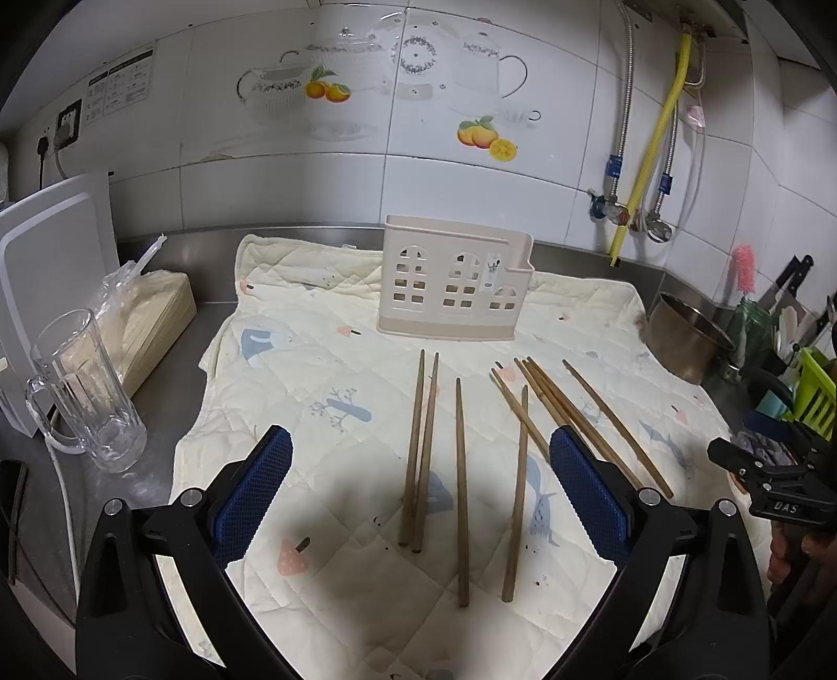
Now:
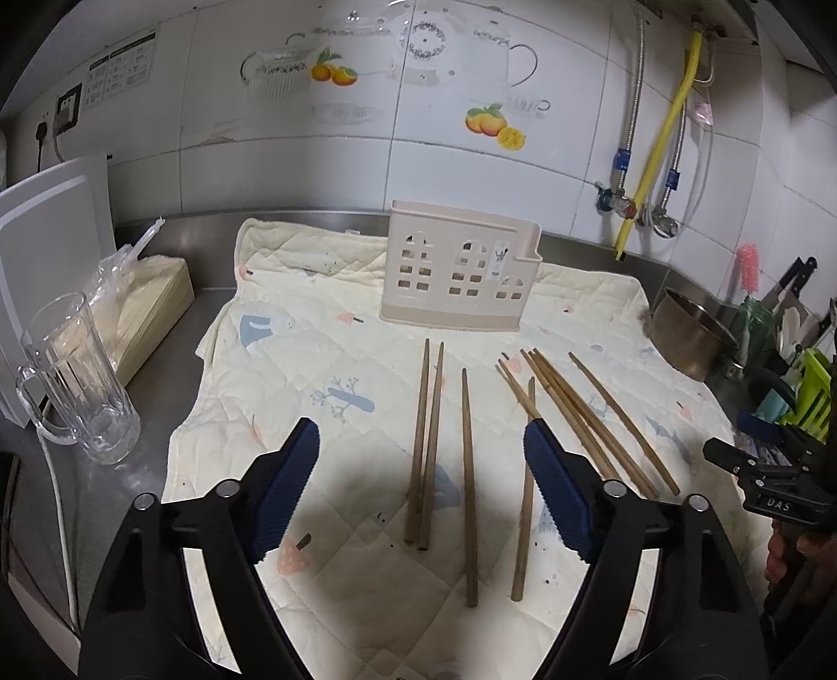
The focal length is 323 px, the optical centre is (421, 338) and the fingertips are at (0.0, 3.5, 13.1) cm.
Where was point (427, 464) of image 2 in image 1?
[421, 471]
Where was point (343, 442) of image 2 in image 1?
[342, 451]
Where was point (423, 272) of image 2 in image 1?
[417, 285]
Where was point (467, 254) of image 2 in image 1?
[461, 266]
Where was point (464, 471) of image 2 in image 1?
[457, 477]
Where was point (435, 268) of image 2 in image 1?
[429, 281]
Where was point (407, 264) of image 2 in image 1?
[402, 278]
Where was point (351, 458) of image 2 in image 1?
[349, 465]
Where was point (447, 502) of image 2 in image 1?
[440, 507]
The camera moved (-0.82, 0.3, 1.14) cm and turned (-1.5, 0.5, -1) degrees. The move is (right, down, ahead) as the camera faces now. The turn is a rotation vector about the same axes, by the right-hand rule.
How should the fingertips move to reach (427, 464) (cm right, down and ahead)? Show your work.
Same point in image 1: (421, 471)
Lens distortion: small
Without the rotation = (421, 471) rotated by (1.5, -0.5, 1) degrees = (416, 461)
Disparity in x = 416 - 427 = -11 px
Pixels from centre = 416 - 421 = -5 px
Depth = (focal length * move right - pixels from centre * move ahead) / disparity = (323 * (-0.82) - (-5) * 1.14) / (-11) = (-264.86 - (-5.7)) / (-11) = -259.16 / (-11) = 23.6 cm
Right of the camera ≈ 0.4 cm
Down from the camera ≈ 9.7 cm
Offset = (right, down, depth) - fingertips = (0.4, 9.7, 23.6) - (0.0, 3.5, 13.1) = (0.4, 6.2, 10.5) cm
Would closing now pinch that exact spot? no
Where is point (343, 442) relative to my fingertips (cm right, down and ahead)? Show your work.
Same point in image 1: (342, 451)
Lens distortion: small
Without the rotation = (342, 451) rotated by (1.5, -0.5, 1) degrees = (338, 440)
Disparity in x = 338 - 343 = -5 px, too small to triangulate
Estimated depth ≈ 24.7 cm
Right of the camera ≈ -6.3 cm
Down from the camera ≈ 8.5 cm
Offset = (right, down, depth) - fingertips = (-6.3, 8.5, 24.7) - (0.0, 3.5, 13.1) = (-6.3, 5.0, 11.6) cm
Would closing now pinch that exact spot? no
